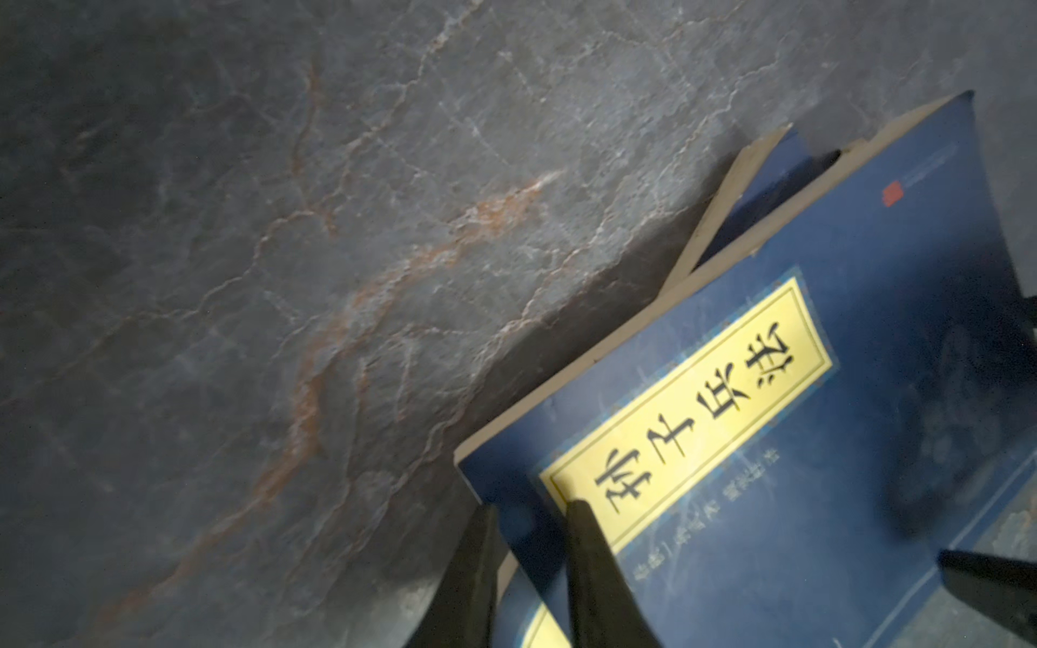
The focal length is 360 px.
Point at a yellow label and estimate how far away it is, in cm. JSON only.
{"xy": [650, 453], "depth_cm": 10.1}
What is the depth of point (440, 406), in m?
0.108
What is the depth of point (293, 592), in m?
0.099
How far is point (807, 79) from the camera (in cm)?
14.0
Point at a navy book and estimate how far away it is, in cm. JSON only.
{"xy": [786, 437], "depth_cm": 11.1}
